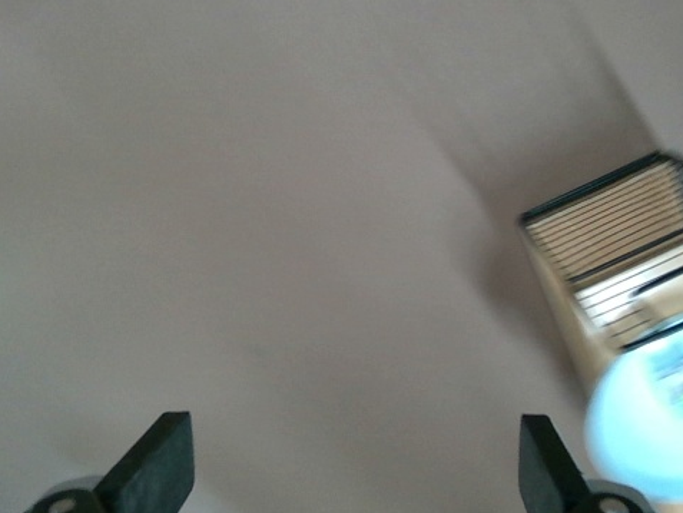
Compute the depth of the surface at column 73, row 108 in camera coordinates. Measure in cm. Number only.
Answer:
54.3
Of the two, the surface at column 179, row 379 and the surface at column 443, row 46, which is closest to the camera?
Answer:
surface at column 443, row 46
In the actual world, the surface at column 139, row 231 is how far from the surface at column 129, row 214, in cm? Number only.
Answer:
2.0
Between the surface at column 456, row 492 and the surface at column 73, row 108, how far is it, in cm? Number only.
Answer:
61.1
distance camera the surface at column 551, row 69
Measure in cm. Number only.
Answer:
50.1
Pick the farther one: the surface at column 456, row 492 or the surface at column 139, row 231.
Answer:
surface at column 456, row 492
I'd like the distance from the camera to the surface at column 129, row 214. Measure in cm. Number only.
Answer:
58.1
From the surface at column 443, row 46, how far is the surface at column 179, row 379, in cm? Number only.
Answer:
45.9
